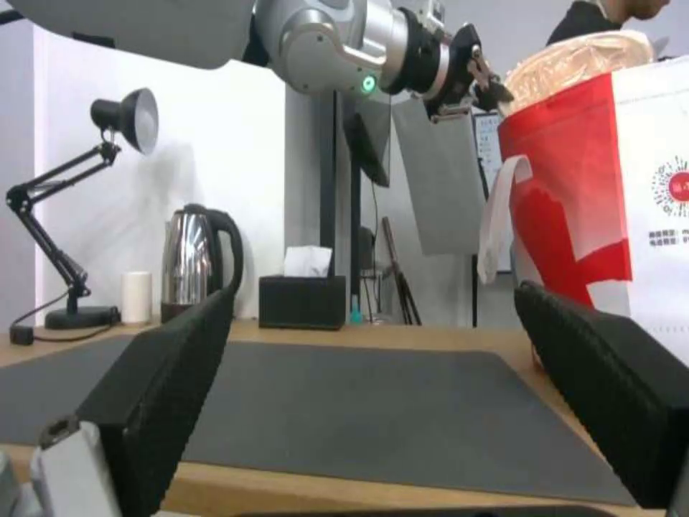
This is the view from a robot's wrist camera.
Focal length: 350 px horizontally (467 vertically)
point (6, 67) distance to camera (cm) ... 103.6
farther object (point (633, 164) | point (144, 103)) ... point (144, 103)
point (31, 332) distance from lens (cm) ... 66.2
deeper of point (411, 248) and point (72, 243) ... point (411, 248)
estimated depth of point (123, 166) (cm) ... 104.7
